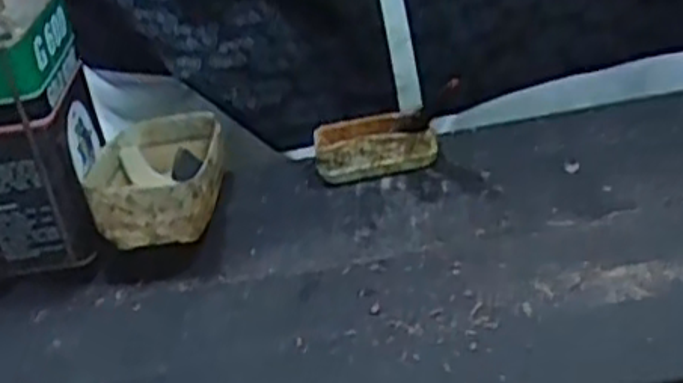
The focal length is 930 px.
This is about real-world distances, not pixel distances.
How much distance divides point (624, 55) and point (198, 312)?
2.297ft

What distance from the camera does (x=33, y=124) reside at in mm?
852

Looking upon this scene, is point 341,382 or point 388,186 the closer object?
point 341,382

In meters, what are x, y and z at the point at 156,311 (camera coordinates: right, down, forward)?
(-0.170, 0.110, 0.850)

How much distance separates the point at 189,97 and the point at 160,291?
0.354 meters

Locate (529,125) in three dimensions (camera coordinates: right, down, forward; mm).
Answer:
(209, -73, 1031)

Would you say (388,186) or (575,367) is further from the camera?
(388,186)

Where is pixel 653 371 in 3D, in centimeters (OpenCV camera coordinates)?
(21.2, 12.2, 63.3)

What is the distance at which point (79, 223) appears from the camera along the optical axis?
0.910m

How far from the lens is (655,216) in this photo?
33.19 inches

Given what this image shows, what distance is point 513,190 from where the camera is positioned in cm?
91.5

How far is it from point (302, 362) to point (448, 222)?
27.1 centimetres

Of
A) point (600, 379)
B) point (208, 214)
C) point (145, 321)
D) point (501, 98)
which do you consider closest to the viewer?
point (600, 379)

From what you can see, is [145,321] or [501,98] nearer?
[145,321]

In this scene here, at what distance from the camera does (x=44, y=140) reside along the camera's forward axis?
2.843 feet

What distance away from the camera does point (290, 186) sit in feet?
3.306

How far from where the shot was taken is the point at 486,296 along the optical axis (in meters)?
0.747

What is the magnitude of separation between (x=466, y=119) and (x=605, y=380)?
489mm

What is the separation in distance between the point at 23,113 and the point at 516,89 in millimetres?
608

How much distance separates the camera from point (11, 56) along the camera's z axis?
2.669ft

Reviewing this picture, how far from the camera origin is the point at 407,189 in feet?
3.107

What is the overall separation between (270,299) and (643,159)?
404mm

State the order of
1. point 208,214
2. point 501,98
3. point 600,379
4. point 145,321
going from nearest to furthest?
1. point 600,379
2. point 145,321
3. point 208,214
4. point 501,98
